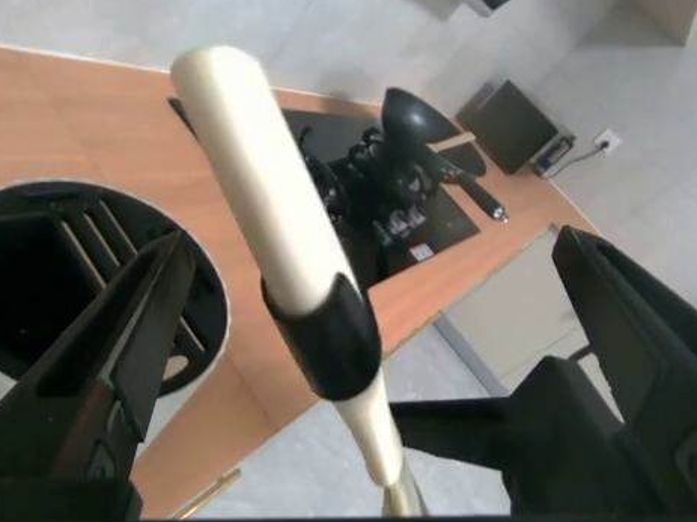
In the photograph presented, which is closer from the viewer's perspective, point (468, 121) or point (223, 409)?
point (223, 409)

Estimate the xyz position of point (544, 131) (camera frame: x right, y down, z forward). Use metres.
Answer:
(0.630, -0.418, 1.595)

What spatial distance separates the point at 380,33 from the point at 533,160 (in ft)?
2.881

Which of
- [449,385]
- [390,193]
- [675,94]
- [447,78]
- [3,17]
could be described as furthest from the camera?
[449,385]

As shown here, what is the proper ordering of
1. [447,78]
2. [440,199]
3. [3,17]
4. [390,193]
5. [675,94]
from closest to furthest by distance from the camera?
[3,17] → [390,193] → [440,199] → [447,78] → [675,94]

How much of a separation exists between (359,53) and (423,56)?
24.8cm

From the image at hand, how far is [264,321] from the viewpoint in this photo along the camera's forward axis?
22.96 inches

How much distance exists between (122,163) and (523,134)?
4.467ft

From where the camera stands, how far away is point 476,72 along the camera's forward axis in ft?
4.981

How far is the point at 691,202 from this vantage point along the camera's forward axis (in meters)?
1.758

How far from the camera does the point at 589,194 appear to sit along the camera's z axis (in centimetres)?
190.9

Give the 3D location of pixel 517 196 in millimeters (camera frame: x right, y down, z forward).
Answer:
(518, -200, 1525)

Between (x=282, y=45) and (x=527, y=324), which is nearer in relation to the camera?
(x=282, y=45)

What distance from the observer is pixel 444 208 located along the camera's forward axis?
1.079m

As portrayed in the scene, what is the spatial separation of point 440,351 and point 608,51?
135.6 centimetres

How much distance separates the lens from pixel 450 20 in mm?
1173

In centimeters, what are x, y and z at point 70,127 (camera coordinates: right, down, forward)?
(-33.8, -16.2, 58.4)

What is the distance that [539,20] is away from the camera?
146.4 cm

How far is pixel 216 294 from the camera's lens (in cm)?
27.7

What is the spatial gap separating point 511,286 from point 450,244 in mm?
1155

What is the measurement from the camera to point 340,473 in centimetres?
154.6

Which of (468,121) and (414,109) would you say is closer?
(414,109)

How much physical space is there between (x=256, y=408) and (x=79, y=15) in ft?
1.815
